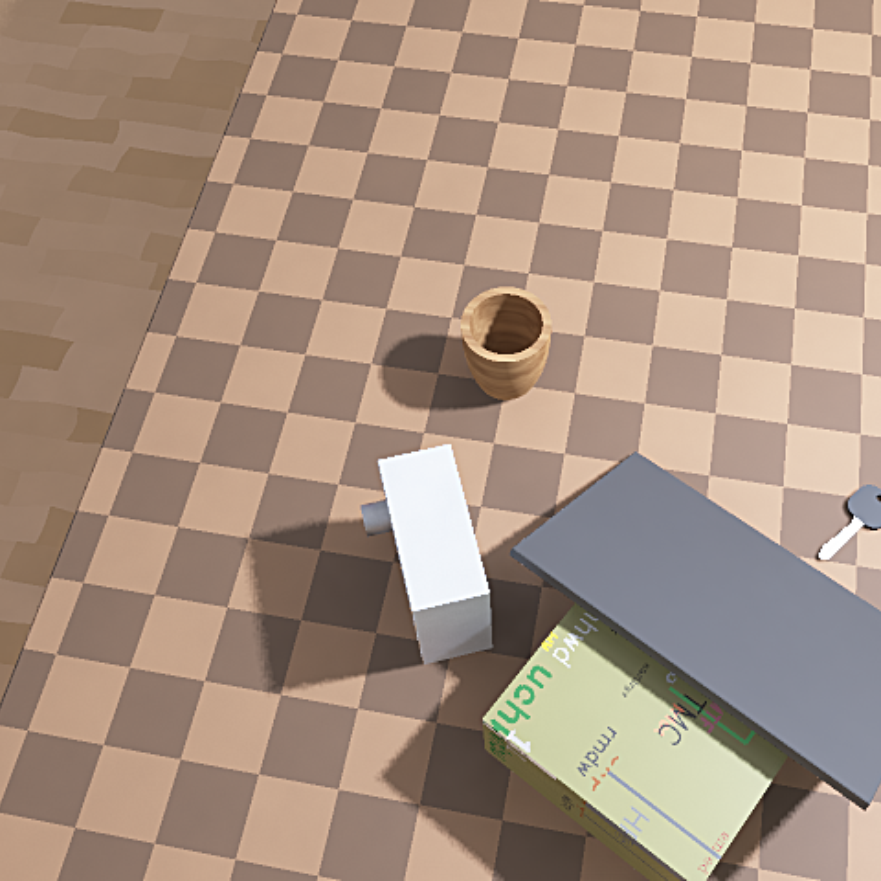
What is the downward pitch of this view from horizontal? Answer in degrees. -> about 61°
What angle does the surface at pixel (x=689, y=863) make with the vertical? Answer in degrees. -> about 89°
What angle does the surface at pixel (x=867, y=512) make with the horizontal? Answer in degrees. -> about 1°
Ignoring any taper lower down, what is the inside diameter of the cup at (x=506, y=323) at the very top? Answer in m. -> about 0.038 m
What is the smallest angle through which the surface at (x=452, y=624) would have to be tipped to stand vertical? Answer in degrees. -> about 0°
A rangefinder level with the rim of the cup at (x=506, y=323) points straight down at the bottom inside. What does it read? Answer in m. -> about 0.045 m
